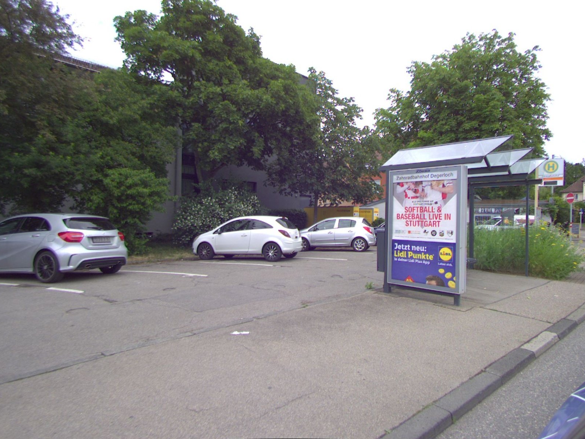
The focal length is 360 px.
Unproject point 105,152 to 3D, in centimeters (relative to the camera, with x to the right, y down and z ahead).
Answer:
(-602, -209, 1170)

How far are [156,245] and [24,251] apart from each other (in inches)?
308

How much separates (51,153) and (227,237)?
5442mm

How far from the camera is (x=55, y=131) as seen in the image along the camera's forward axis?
405 inches

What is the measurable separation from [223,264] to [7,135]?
8.04 m

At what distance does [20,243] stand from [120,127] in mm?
6052

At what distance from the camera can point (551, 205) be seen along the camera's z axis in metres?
29.7

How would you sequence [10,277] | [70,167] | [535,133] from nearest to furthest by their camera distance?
[10,277], [70,167], [535,133]

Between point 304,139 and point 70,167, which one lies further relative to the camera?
point 304,139

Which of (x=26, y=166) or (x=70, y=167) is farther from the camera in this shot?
(x=70, y=167)

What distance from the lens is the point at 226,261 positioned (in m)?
11.6

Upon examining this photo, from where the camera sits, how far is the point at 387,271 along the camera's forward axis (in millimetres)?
6792

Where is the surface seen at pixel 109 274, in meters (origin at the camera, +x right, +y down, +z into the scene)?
(-4.24, 1.24, 8.46)

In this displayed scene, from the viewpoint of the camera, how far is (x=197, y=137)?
45.8ft

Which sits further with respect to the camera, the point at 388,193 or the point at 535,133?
the point at 535,133

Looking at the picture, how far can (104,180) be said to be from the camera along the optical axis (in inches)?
444

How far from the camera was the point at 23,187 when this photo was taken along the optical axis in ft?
35.7

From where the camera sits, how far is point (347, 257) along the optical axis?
12578mm

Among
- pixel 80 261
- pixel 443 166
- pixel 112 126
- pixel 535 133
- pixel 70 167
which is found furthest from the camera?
pixel 535 133

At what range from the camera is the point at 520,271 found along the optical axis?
9.51 metres

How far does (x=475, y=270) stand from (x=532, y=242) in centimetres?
183

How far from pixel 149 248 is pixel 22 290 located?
7.22 m

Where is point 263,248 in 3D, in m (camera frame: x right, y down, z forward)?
(-0.92, 0.90, 11.78)
